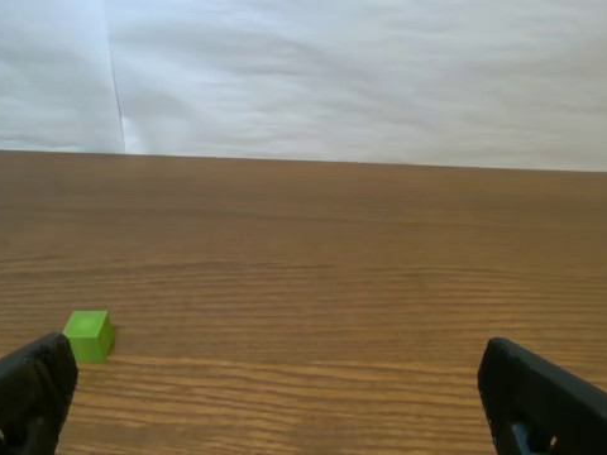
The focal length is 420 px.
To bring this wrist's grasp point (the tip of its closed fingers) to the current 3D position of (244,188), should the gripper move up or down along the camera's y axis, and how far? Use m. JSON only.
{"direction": "up", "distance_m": 0.082}

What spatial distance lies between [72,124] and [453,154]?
0.571 m

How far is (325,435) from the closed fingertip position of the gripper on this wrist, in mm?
191

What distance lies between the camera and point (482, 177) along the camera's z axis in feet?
2.042

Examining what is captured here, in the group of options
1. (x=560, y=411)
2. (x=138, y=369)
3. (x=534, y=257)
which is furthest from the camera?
(x=534, y=257)

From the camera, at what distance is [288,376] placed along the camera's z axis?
298 millimetres

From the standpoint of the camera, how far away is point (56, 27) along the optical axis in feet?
1.706

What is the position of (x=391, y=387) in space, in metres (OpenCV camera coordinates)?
(0.062, 0.114, 0.297)

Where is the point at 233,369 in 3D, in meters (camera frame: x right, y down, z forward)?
(-0.052, 0.104, 0.298)

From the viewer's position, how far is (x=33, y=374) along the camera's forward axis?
7.8 cm

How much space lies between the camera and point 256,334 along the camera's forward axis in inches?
12.97

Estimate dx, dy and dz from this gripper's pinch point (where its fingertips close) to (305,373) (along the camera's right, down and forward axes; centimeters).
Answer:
(0.8, 7.5, 20.2)

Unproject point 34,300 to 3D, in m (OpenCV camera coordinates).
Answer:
(-0.234, 0.063, 0.343)

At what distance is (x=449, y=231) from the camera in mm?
486

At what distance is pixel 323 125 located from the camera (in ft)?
2.001

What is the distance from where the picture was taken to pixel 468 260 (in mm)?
439

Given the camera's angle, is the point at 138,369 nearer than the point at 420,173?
Yes

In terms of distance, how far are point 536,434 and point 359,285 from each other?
12.22 inches

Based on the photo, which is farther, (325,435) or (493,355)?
(325,435)

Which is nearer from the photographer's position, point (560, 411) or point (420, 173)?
point (560, 411)

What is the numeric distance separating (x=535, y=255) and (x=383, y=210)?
16.9 cm

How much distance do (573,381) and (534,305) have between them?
349mm

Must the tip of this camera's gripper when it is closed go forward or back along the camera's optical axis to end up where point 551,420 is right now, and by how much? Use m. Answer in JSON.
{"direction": "back", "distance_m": 0.022}

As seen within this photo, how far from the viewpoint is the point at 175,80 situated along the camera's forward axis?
1.850 feet

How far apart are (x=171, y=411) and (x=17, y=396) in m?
0.214

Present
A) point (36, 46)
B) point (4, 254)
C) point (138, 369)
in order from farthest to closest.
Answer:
point (36, 46) > point (4, 254) > point (138, 369)

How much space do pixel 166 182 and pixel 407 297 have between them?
1.134 feet
